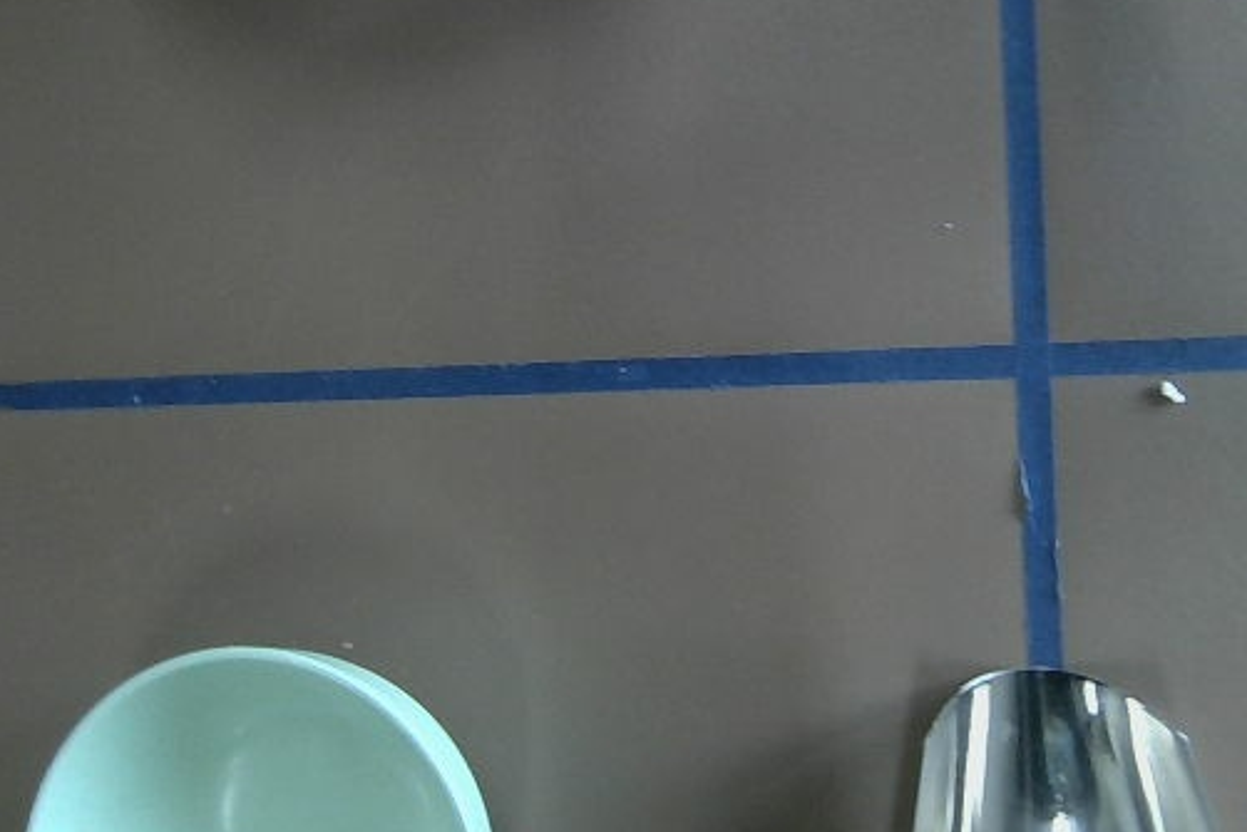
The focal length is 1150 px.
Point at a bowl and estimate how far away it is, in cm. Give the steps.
Location: (257, 813)
Endpoints: (33, 812), (485, 812)
Size in pixels = 485 - 33 = 452 px
Real size: about 12.9 cm
Depth = focal length * real size / size in pixels = 1150 * 12.9 / 452 = 32.8 cm
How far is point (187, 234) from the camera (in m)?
0.38
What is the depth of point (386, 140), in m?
0.37
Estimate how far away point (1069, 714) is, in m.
0.33
